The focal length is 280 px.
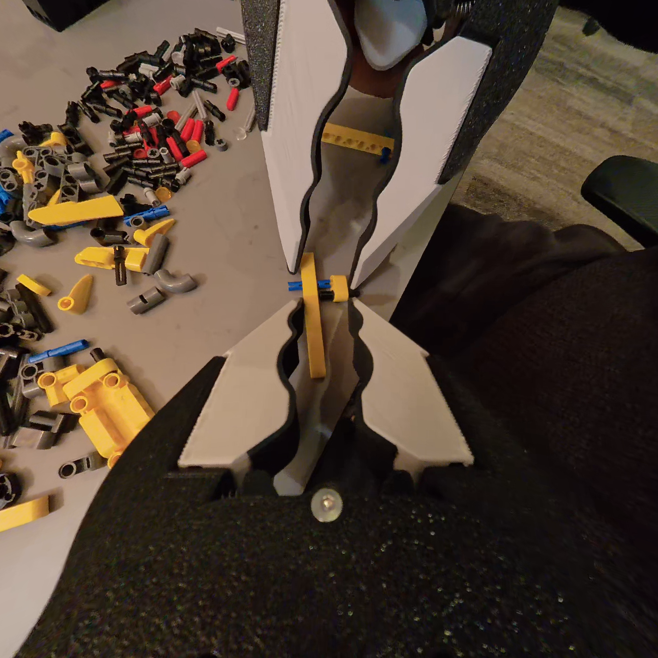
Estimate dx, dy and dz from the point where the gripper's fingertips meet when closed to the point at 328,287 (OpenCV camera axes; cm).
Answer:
(0.0, -1.0, 0.6)

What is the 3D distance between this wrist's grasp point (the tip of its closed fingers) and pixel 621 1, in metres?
0.254

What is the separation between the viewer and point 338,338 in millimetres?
154

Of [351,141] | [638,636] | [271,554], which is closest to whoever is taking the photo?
[271,554]

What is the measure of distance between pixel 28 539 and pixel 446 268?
12.47 inches

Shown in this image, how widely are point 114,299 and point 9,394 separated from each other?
0.063 m

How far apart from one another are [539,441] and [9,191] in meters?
0.312

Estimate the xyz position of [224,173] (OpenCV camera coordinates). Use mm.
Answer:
(-66, -99, 175)

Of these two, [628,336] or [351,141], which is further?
[351,141]

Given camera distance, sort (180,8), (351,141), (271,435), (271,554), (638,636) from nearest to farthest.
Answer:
(271,554)
(271,435)
(638,636)
(351,141)
(180,8)

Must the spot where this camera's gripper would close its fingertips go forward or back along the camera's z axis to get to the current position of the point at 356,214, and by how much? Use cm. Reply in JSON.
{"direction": "forward", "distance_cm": 2.3}

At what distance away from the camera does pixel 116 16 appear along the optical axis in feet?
0.661

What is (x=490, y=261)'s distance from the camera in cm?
26.5

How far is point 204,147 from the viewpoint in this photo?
0.179m

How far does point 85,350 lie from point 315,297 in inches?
4.76

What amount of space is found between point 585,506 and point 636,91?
214.1cm

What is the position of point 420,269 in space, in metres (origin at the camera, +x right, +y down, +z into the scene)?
(0.086, -0.056, 0.259)

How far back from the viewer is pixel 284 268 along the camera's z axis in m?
0.162

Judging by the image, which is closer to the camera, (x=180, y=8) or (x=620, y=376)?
(x=620, y=376)

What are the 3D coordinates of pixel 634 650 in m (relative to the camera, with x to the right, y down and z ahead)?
(0.102, 0.108, 0.092)

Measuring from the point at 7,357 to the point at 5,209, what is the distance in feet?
0.286

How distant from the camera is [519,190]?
109.9cm

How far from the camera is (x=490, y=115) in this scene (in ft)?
0.322

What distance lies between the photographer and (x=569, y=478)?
12.6cm

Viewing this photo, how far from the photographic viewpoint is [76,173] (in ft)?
0.499

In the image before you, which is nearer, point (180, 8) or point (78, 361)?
point (78, 361)

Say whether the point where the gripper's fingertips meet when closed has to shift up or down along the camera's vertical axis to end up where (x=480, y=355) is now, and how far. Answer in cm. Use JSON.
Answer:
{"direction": "down", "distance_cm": 3.2}
